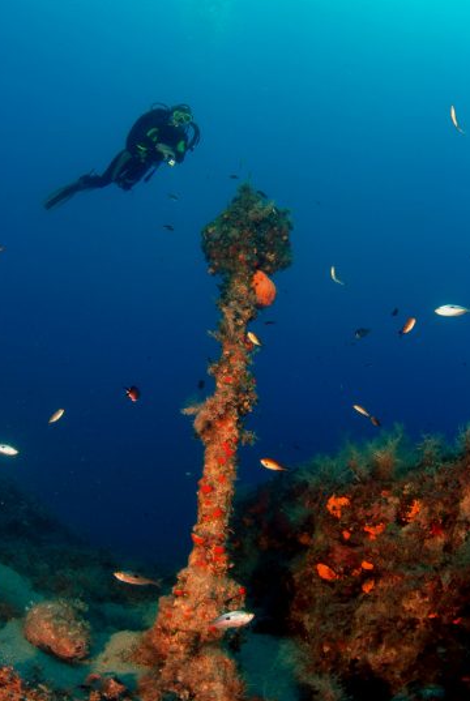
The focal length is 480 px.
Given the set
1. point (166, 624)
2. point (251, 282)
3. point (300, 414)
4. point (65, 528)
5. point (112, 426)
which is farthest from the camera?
point (300, 414)

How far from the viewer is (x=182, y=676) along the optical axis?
5.25 metres

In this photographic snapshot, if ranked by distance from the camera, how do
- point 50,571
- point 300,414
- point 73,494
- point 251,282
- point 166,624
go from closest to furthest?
1. point 166,624
2. point 251,282
3. point 50,571
4. point 73,494
5. point 300,414

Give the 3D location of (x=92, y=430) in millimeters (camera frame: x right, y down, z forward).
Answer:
(-16604, 9233, 55004)

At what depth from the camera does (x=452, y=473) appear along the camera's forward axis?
5.32 meters

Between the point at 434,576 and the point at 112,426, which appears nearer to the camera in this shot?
the point at 434,576

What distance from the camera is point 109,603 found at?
822cm

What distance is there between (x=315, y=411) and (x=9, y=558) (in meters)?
68.1

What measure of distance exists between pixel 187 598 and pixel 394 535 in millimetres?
2470

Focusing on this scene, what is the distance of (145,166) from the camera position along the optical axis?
12.2m

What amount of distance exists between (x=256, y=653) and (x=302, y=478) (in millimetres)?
2809

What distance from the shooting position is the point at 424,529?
5.18 meters

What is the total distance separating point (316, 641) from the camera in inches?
209

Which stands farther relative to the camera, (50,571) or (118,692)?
(50,571)

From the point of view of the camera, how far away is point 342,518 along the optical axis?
578 cm

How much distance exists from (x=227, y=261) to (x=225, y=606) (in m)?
4.55

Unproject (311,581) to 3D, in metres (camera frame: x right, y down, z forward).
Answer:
(0.94, 2.86, 5.94)

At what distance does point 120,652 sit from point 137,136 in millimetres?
10906

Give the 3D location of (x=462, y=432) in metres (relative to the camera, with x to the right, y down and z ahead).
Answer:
(2.63, 0.95, 5.67)

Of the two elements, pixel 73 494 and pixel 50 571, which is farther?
pixel 73 494

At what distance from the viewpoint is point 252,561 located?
7721 mm

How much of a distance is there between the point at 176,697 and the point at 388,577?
2624 millimetres

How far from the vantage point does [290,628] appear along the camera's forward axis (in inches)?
245
